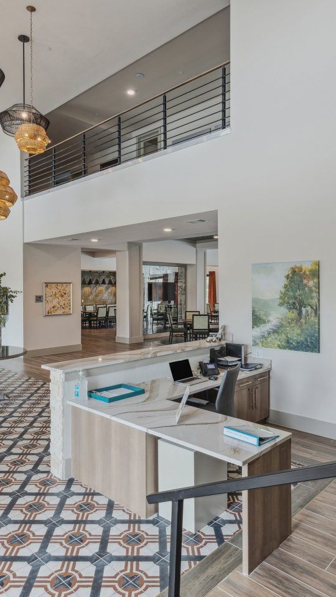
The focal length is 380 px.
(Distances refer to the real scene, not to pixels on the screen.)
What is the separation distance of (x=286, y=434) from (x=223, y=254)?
3.06 meters

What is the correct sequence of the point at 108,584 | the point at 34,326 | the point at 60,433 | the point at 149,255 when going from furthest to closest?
the point at 149,255 → the point at 34,326 → the point at 60,433 → the point at 108,584

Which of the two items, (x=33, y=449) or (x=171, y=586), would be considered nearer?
(x=171, y=586)

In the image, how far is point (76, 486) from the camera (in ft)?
11.3

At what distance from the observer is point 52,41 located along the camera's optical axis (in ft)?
22.1

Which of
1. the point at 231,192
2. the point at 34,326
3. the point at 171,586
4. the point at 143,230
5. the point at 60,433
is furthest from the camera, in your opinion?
the point at 34,326

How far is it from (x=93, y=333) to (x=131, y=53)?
34.1 ft

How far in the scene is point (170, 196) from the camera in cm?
593

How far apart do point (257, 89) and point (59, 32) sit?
389 centimetres

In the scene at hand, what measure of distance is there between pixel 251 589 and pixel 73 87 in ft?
30.1

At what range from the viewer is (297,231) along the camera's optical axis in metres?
4.54

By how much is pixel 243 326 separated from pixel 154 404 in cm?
223

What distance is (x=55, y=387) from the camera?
11.9 feet

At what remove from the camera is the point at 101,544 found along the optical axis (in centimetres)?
265

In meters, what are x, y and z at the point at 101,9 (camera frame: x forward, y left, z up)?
(5.92, 1.03, 4.50)

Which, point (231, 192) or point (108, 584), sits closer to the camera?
point (108, 584)

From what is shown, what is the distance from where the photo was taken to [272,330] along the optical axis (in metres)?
4.84

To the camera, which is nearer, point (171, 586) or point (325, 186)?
point (171, 586)

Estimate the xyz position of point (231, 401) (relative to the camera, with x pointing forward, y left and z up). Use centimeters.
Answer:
(361, -60, -97)

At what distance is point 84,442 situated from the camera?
11.3 ft

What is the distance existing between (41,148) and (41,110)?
4568 millimetres

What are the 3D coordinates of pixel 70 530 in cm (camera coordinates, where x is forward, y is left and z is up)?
(281, 72, -171)

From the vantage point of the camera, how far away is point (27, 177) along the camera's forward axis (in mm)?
10000
